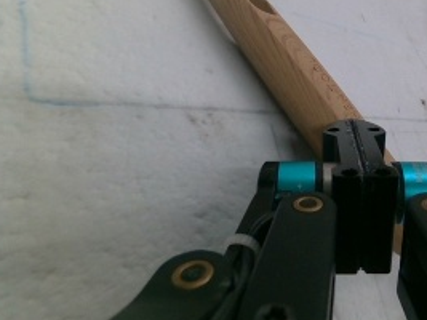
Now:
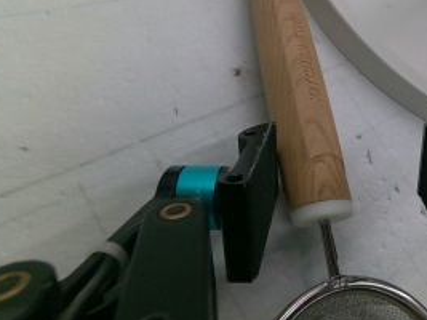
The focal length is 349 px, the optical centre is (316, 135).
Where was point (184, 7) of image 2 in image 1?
[401, 56]
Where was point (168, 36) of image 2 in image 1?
[396, 69]
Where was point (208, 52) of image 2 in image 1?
[413, 86]
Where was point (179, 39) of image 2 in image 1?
[401, 73]
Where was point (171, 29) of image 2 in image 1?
[397, 66]
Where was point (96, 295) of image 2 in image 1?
on the gripper
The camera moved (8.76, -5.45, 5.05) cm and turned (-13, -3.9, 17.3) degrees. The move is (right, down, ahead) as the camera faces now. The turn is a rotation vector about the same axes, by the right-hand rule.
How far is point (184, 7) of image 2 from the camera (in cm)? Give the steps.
In image 1: (401, 56)
Lens distortion: small
With the camera's turn undone = (401, 56) rotated by (13, 3.9, -17.3) degrees = (392, -63)
Shift in x = 392 - 184 = 208 px
Pixels from centre = 392 - 316 = 76 px
Depth = (focal length × move right - pixels from centre × move ahead) / shift = (349 × 8.76 - 76 × 5.05) / 208 = (3057.24 - 383.8) / 208 = 2673.44 / 208 = 12.9 cm
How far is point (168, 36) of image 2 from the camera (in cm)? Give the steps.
In image 1: (396, 69)
Lens distortion: small
With the camera's turn undone = (396, 69) rotated by (13, 3.9, -17.3) degrees = (390, -47)
Shift in x = 390 - 168 = 222 px
Pixels from centre = 390 - 316 = 74 px
Depth = (focal length × move right - pixels from centre × move ahead) / shift = (349 × 8.76 - 74 × 5.05) / 222 = (3057.24 - 373.7) / 222 = 2683.54 / 222 = 12.1 cm
